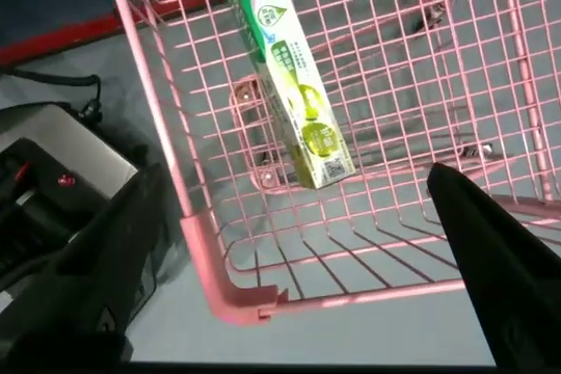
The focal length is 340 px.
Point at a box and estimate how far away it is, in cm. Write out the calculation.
Position in the image: (295, 94)
Edge pixels: (269, 97), (320, 78)
Size in pixels = sqrt((320 - 269)^2 + (97 - 78)^2) = 54 px
Actual size ≈ 5.1 cm
Distance = focal length * actual size / size in pixels = 340 * 5.1 / 54 = 32.1 cm
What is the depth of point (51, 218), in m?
0.78
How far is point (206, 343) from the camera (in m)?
1.04
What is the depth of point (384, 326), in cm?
99.2
